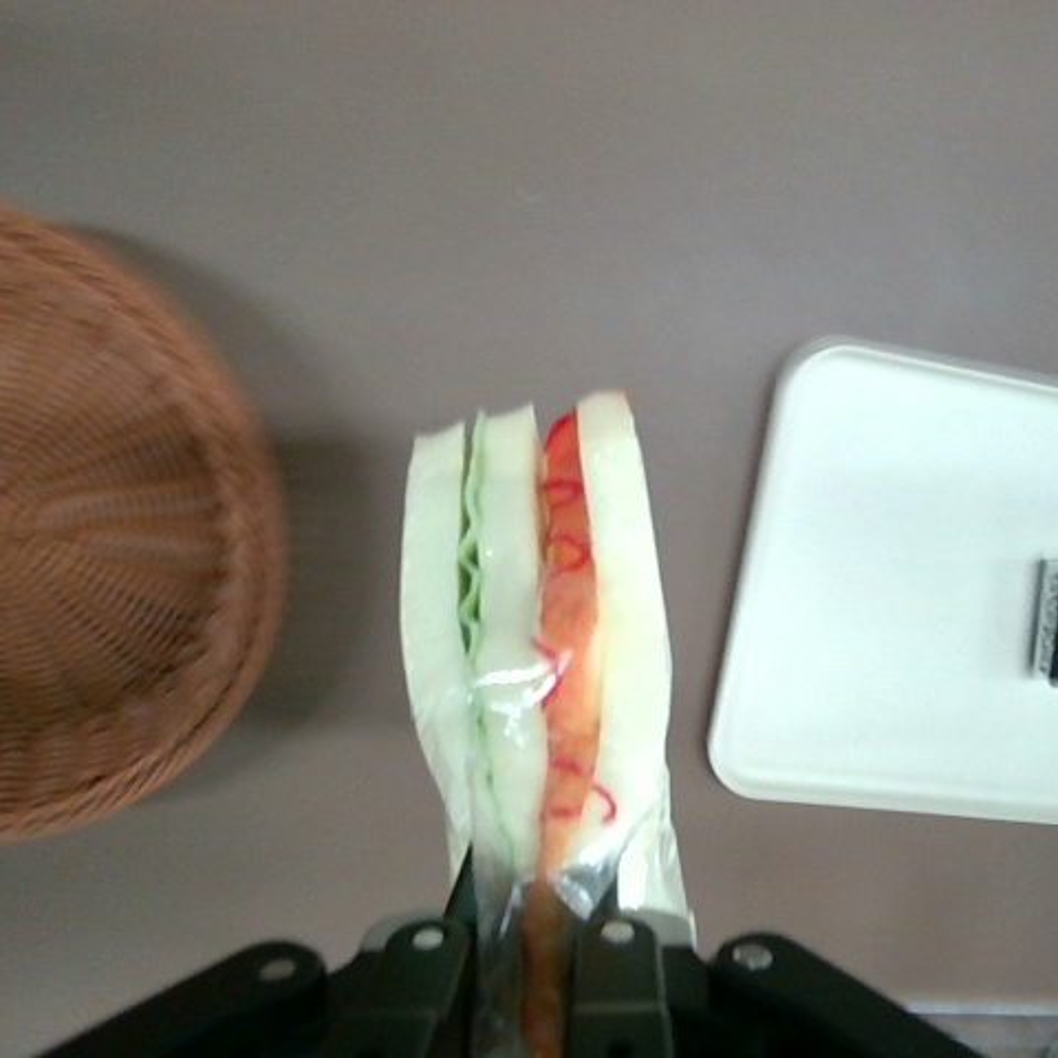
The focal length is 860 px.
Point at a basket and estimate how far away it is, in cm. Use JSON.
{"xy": [115, 523], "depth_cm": 41.8}
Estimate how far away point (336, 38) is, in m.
0.40
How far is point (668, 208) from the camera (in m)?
0.44
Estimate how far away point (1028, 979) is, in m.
0.57
